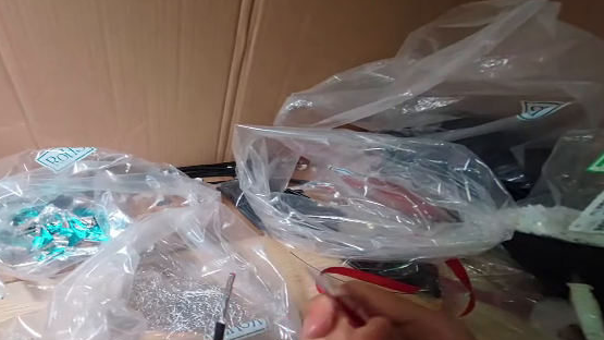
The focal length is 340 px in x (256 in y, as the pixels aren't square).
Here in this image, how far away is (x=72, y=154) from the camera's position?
1.030 feet

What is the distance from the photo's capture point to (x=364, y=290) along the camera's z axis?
185 mm

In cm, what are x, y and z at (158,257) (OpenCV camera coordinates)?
(-13.1, 11.0, 29.9)

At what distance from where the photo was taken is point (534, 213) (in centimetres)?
47.1

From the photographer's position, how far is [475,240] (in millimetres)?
351

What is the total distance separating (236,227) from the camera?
460 mm

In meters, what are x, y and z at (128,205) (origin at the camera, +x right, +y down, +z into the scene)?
(-0.216, 0.055, 0.404)

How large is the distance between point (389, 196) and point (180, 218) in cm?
29.2

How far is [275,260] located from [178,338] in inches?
6.58

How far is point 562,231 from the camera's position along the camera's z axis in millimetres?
449

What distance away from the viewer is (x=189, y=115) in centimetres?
43.9

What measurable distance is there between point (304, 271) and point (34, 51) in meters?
0.41

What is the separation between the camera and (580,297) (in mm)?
388

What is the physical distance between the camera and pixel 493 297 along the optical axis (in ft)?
1.39

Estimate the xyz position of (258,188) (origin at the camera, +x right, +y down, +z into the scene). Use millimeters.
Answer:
(-43, 25, 373)
